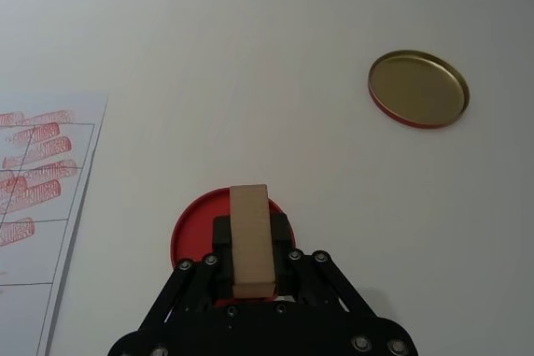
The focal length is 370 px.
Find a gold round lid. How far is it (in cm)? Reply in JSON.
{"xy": [418, 89], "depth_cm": 31.0}
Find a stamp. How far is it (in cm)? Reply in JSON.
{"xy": [250, 237], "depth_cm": 17.4}
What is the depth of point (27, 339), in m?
0.210
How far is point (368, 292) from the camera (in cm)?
22.5
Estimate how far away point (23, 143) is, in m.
0.269
